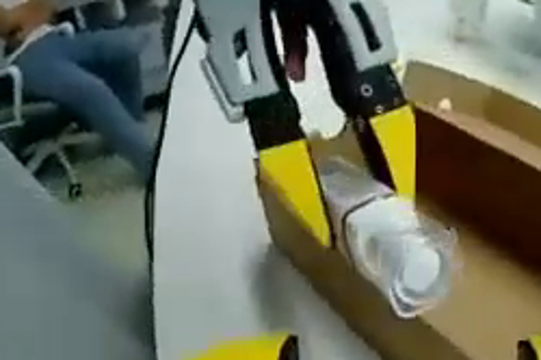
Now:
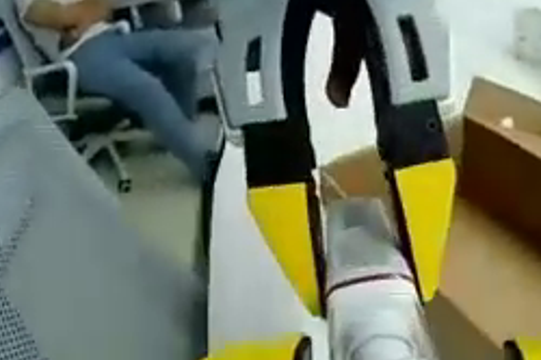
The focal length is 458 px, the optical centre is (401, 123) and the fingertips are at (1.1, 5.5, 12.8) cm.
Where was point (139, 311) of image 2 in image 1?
[91, 319]
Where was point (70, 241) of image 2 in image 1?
[16, 251]
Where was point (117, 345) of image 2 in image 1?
[72, 356]
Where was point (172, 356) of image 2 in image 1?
out of view
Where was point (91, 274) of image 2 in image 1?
[40, 284]
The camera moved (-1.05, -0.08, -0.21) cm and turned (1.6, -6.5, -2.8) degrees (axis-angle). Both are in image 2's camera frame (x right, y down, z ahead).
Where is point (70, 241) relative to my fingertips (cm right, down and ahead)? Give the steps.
Match in image 1: (16, 251)
Lens distortion: too large to triangulate
Depth: about 23.8 cm
Right of the camera: about -21.9 cm
Down from the camera: about 7.8 cm
Offset = (right, down, depth) - fingertips = (-21.9, 7.8, 23.8) - (1.1, 5.5, 12.8) = (-23.0, 2.3, 11.0) cm
Is that point where the fingertips would close? no
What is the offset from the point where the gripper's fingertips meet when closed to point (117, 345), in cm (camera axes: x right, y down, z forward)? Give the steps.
Match in image 1: (72, 356)
Lens distortion: too large to triangulate
Depth: about 23.2 cm
Right of the camera: about -18.6 cm
Down from the camera: about 14.5 cm
Offset = (right, down, depth) - fingertips = (-18.6, 14.5, 23.2) - (1.1, 5.5, 12.8) = (-19.7, 9.0, 10.4) cm
Is that point where the fingertips would close? no
